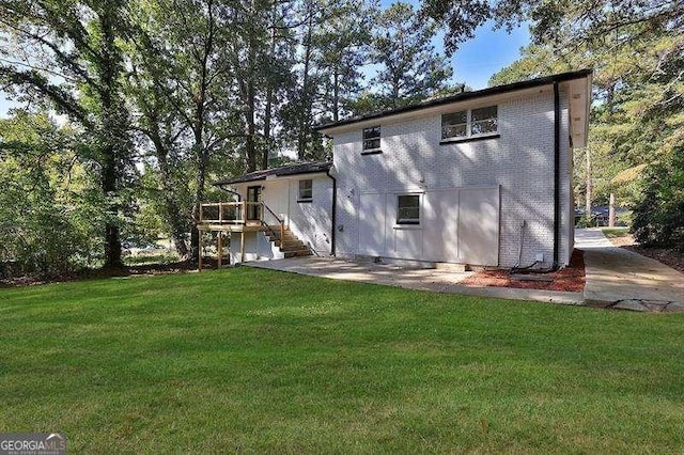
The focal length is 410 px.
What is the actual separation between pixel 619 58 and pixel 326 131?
13.6m

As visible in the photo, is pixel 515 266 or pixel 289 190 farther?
pixel 289 190

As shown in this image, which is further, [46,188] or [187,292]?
[46,188]

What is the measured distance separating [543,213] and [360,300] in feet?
18.9

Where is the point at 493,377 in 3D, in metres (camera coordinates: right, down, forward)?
(1.35, 1.34, 3.61)

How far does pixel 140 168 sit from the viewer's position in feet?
70.4

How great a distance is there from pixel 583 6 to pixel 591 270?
7.40 m

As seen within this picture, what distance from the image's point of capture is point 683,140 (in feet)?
52.0

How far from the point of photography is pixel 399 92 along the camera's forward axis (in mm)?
28750

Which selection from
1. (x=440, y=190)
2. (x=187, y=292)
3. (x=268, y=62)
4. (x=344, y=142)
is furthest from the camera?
(x=268, y=62)

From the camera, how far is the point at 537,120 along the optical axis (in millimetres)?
10469

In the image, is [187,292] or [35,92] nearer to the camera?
[187,292]

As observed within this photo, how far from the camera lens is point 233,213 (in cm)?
2103

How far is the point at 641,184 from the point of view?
18250mm

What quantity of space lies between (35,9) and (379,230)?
57.4ft

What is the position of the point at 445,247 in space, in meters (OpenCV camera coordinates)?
(3.04, 0.58, 11.96)

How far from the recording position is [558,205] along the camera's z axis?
10125mm

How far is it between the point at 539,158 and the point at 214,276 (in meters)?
9.42

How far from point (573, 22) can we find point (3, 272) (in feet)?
76.4

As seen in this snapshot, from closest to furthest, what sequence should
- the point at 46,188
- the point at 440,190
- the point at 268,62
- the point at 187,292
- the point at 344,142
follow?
the point at 187,292 < the point at 440,190 < the point at 344,142 < the point at 46,188 < the point at 268,62

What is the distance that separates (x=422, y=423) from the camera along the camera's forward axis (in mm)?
2740

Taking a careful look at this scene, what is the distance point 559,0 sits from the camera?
436 inches

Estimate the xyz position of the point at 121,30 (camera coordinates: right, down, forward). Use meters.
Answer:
(-10.17, -9.08, 18.67)
